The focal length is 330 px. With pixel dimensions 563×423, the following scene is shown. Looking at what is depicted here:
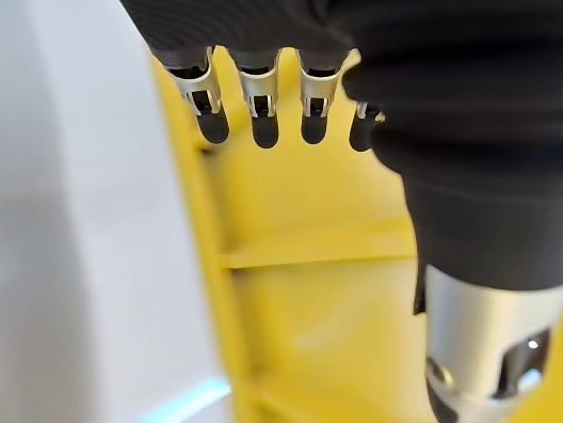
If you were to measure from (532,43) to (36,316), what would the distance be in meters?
0.52

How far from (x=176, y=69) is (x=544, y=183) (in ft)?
0.37

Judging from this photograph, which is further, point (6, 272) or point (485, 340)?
point (6, 272)

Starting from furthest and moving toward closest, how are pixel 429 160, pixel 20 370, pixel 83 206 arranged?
1. pixel 83 206
2. pixel 20 370
3. pixel 429 160

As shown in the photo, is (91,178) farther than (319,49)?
Yes

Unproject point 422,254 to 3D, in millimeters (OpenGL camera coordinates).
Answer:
(31, -10, -73)

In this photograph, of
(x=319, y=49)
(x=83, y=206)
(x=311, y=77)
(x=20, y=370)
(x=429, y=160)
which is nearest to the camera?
(x=429, y=160)

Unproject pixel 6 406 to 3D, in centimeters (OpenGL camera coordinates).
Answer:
(-32.1, -22.8, -38.0)

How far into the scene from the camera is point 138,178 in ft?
1.71

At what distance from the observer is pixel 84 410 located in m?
0.43

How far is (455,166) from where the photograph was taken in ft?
0.19

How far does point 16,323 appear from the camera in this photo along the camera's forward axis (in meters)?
0.40

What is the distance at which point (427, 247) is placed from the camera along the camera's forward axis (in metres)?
0.07

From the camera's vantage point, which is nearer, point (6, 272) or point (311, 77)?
point (311, 77)

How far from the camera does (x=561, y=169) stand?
5.0 cm

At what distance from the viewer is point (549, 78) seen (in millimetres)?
46

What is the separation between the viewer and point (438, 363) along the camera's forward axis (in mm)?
78

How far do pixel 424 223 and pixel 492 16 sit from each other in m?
0.04

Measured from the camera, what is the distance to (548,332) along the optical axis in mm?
67

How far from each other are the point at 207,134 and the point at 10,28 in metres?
0.47

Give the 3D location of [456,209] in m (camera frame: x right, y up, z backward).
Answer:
(0.032, 0.000, -0.062)

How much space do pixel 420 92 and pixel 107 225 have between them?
0.51 metres
